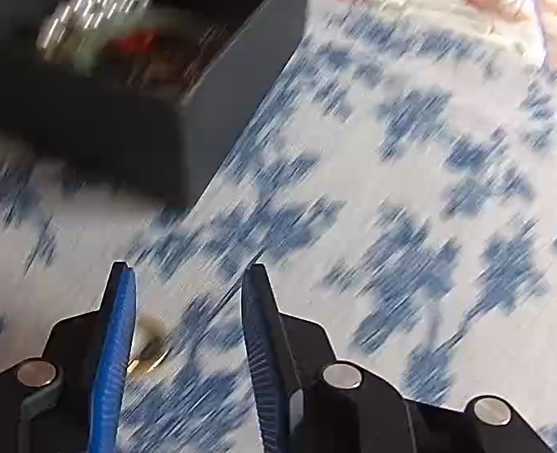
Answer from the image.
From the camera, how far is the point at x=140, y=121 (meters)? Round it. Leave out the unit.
0.15

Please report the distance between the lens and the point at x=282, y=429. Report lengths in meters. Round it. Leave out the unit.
0.07

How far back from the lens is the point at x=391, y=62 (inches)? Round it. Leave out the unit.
10

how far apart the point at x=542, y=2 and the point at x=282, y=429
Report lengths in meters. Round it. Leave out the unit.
1.13

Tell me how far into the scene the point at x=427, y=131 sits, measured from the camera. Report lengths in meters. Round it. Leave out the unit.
0.22

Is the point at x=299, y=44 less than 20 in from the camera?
yep

